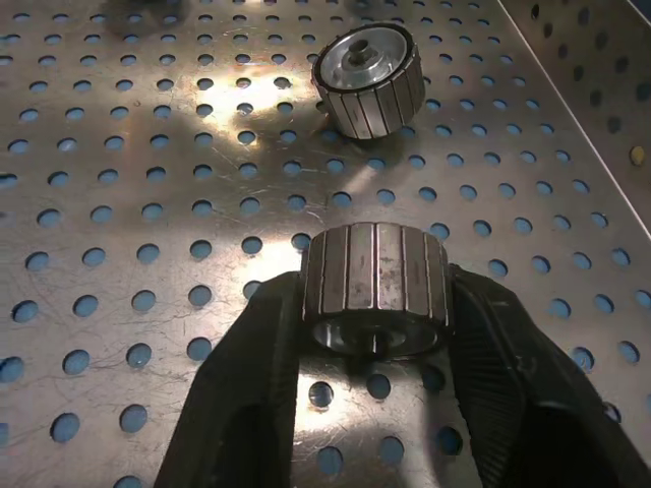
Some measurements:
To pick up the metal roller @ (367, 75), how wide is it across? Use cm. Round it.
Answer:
3cm
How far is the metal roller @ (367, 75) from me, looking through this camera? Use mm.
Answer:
133mm
